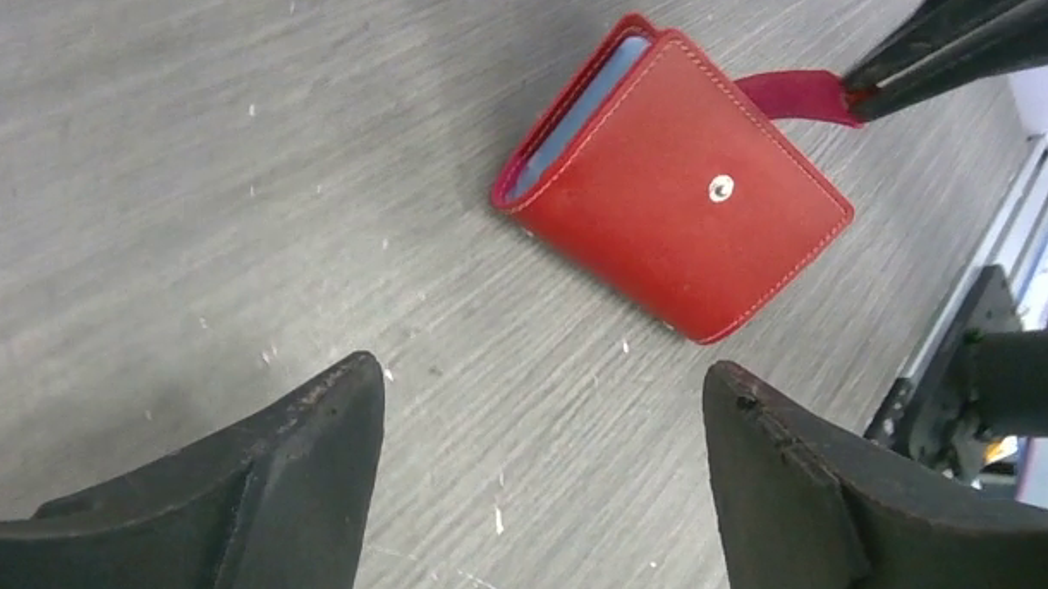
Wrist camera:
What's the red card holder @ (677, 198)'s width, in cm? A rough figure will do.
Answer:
7 centimeters wide.
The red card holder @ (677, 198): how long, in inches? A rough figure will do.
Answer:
around 4 inches
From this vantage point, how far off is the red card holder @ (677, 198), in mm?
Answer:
233 millimeters or so.
